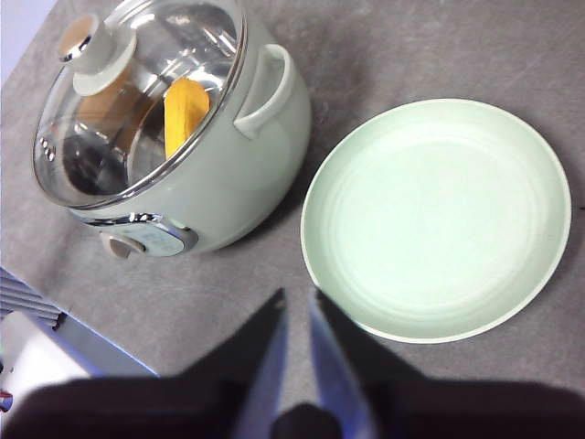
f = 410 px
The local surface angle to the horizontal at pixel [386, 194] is 1 degree.
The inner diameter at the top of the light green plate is 0.188 m.
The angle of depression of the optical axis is 54 degrees.
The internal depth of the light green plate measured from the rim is 0.021 m.
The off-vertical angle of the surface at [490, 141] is 56 degrees.
